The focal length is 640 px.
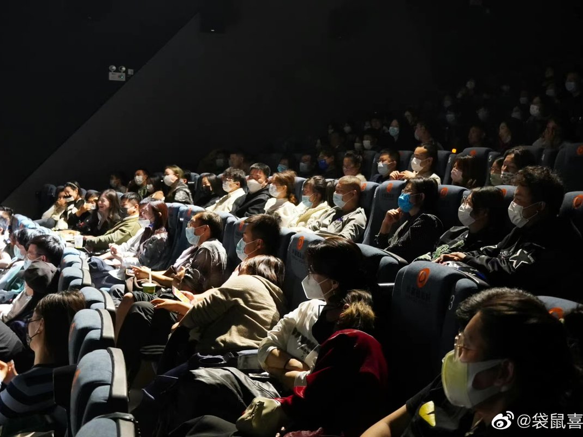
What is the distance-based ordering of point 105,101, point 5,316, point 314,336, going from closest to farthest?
1. point 314,336
2. point 5,316
3. point 105,101

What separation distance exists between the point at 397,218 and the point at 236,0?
584 centimetres

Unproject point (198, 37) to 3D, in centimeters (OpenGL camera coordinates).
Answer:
(-122, 237, -836)

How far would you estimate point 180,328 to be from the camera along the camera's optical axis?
8.90 feet

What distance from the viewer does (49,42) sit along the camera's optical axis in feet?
27.6

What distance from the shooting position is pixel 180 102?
8426 millimetres

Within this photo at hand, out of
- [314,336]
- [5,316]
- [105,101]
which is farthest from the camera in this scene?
[105,101]

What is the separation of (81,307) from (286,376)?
2.57ft

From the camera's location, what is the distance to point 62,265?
326 centimetres

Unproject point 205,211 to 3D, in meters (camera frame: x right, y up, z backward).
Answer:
(-0.51, 0.04, -3.79)

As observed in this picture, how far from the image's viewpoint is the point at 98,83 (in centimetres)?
859

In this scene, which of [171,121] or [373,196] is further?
[171,121]

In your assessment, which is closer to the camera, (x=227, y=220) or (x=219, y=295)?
(x=219, y=295)

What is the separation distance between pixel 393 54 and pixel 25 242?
19.8 ft

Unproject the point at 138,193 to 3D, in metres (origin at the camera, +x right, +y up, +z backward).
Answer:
(-1.69, 0.27, -7.05)

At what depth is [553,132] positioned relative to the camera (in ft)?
14.7

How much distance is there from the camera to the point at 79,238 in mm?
5356

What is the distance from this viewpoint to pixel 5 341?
2.57 m

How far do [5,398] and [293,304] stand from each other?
119 cm

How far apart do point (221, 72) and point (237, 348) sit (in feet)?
21.5

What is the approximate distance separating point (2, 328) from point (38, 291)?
514mm

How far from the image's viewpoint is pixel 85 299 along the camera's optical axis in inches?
90.6

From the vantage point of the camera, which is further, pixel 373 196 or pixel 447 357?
pixel 373 196
